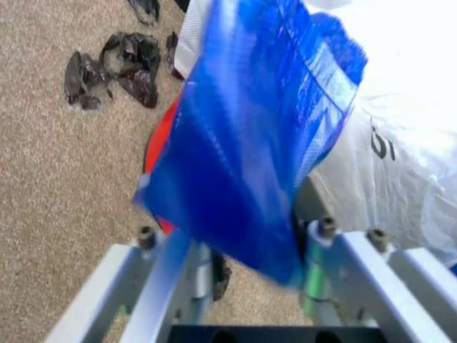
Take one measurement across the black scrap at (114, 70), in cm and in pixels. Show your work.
True size ≈ 12.5 cm
Edges: (66, 70), (157, 70)
Apparent size = 157 - 66 = 91 px
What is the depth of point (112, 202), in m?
0.32
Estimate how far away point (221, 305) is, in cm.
39.8
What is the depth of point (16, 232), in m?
0.25
